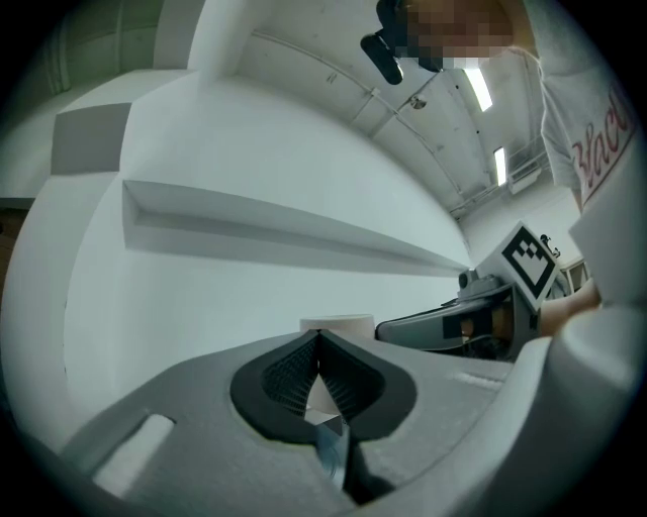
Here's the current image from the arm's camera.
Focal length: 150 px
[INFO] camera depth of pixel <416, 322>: 11 centimeters.
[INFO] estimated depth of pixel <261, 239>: 58 centimeters.
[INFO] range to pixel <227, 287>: 45 centimeters.
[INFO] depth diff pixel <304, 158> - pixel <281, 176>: 13 centimeters.
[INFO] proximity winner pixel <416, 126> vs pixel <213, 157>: Pixel <213, 157>.
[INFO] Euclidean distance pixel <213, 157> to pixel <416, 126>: 274 centimeters.
